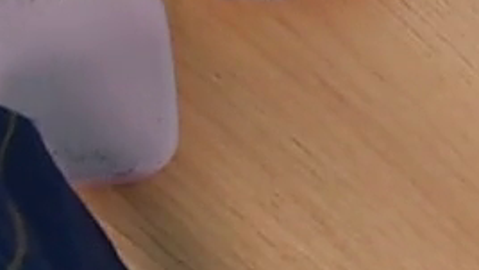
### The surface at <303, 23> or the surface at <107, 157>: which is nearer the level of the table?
The surface at <303, 23>

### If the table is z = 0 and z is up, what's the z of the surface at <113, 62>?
Roughly 0.029 m

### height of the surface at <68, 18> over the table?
Roughly 0.030 m

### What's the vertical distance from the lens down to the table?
Roughly 0.251 m

